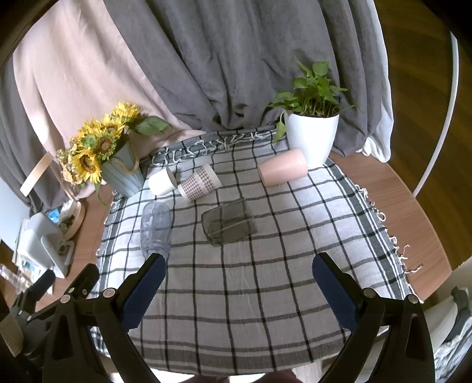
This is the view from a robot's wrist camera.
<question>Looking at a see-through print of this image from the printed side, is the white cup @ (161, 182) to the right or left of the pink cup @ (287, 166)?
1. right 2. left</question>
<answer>2. left</answer>
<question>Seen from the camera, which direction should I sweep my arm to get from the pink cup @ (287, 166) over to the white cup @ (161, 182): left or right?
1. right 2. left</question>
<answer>2. left</answer>
